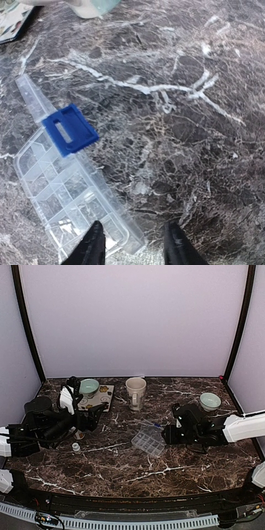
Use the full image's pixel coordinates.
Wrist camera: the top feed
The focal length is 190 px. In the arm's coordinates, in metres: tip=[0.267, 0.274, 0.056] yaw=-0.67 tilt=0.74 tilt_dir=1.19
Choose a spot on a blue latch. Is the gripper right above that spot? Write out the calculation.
Blue latch: at (70, 130)
Going straight down, the gripper lands at: (150, 214)
Error right in the image ≈ -0.026 m
Error up in the image ≈ 0.051 m
Image right, in the arm's axes = (cos(yaw), sin(yaw)) = (cos(-0.67), sin(-0.67)) = (0.784, -0.621)
Image up, in the arm's axes = (-sin(yaw), cos(yaw)) = (0.621, 0.784)
Move = error right × image right + error up × image up = -0.026 × (0.784, -0.621) + 0.051 × (0.621, 0.784) = (0.011, 0.056) m
Target = tip + move = (0.267, 0.274) + (0.011, 0.056) = (0.278, 0.330) m
Distance to move = √(0.011² + 0.056²) = 0.057 m
Lined up (within 0.02 m)? 0.057 ≥ 0.02, so no
